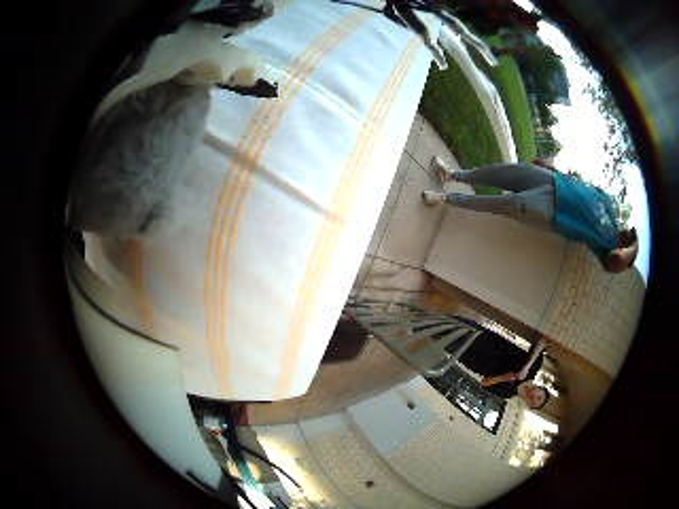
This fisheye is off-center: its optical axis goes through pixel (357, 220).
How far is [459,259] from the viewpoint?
1.284 metres

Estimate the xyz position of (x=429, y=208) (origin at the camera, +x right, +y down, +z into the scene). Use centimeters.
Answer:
(68.9, -23.9, 138.6)

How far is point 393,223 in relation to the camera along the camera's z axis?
46.88 inches

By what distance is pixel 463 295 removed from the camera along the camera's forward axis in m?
1.315

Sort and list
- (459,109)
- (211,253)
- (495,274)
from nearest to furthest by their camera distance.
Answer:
(211,253), (495,274), (459,109)

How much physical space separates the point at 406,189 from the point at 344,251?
1.184 metres

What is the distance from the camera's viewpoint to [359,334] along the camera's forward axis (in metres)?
0.608

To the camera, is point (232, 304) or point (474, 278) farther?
point (474, 278)

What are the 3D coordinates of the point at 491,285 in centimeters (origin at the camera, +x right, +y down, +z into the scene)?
(109.0, 40.4, 99.6)

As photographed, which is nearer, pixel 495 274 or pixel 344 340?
pixel 344 340

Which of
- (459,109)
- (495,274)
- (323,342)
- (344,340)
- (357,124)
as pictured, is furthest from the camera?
(459,109)

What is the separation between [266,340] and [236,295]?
0.047m

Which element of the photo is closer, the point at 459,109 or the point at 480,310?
the point at 480,310

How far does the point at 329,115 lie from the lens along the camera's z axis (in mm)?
86

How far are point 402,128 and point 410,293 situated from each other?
5.648ft

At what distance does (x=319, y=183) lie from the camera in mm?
96

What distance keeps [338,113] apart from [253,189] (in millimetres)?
72

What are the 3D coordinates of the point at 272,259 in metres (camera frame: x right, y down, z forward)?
(-0.051, 0.016, 0.092)

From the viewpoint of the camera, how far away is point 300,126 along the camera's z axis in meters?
0.080

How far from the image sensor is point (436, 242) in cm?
151.9

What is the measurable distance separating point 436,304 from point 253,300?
2238mm

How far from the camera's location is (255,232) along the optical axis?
83 mm

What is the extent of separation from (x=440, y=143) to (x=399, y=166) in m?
0.621
